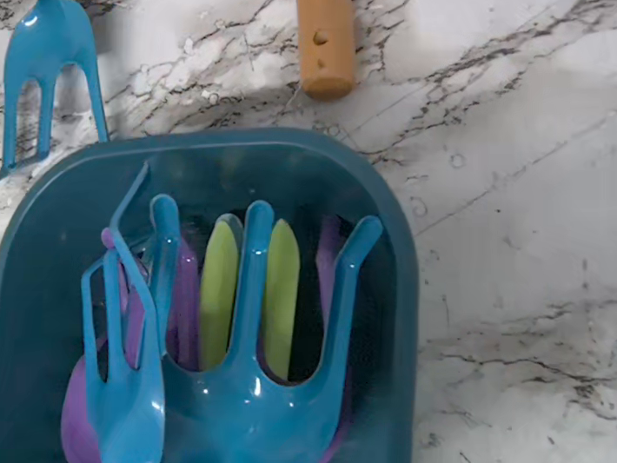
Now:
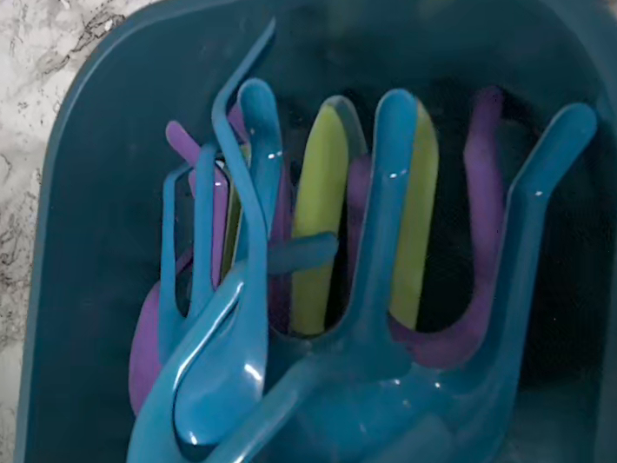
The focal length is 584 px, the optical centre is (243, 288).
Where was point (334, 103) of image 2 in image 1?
[226, 219]
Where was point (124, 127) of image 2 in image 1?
[64, 229]
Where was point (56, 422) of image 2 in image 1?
out of view
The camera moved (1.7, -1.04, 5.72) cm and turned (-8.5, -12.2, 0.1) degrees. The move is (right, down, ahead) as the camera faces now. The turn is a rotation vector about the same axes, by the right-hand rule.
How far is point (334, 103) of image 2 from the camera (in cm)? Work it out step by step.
In image 1: (226, 219)
Lens distortion: small, but non-square pixels can throw off triangulation
Estimated depth ~ 17.5 cm
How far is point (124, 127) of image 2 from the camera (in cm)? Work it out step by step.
In image 1: (64, 229)
Lens distortion: small, but non-square pixels can throw off triangulation
Estimated depth ~ 19.3 cm
